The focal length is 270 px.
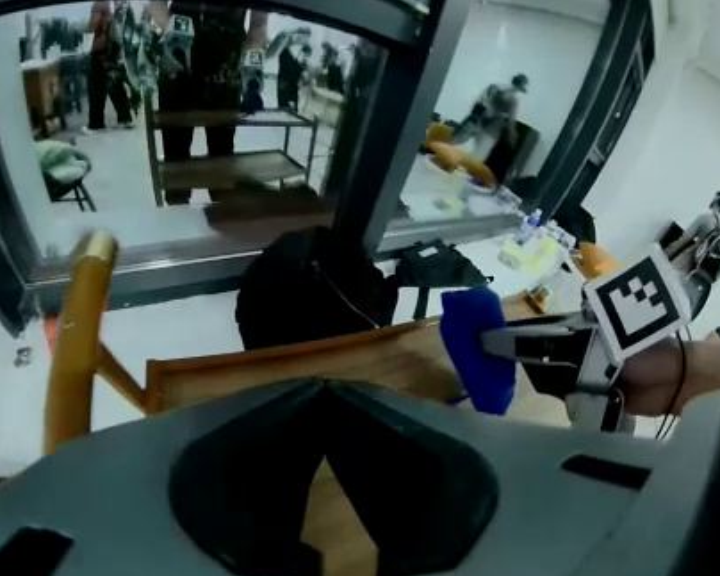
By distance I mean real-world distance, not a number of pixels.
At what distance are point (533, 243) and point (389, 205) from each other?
1.010 m

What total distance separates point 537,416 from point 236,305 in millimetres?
614

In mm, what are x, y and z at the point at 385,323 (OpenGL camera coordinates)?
(69, -95, -720)

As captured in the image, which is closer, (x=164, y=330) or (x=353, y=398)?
(x=353, y=398)

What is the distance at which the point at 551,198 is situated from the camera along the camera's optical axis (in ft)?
5.437

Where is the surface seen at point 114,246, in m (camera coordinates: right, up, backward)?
(-0.187, 0.026, -0.154)

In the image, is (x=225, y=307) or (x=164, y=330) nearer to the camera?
(x=164, y=330)

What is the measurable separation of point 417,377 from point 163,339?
518 mm

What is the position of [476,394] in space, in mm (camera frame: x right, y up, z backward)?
(132, -121, -293)

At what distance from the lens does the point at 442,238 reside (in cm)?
115.6

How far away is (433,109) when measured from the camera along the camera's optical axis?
0.514 metres

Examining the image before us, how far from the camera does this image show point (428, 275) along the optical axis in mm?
910

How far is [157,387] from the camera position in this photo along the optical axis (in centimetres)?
21.1

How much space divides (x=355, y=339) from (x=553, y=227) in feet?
7.010

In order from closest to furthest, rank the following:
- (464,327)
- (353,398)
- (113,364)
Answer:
1. (353,398)
2. (113,364)
3. (464,327)

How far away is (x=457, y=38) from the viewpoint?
1.324ft

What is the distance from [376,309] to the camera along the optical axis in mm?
726

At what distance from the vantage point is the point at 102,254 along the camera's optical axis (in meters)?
0.139

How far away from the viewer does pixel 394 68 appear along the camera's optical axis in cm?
47.2

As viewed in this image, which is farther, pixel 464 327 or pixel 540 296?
pixel 540 296

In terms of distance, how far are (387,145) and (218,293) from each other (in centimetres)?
54.6

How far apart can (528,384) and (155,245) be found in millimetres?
875

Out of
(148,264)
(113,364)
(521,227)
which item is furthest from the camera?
(521,227)
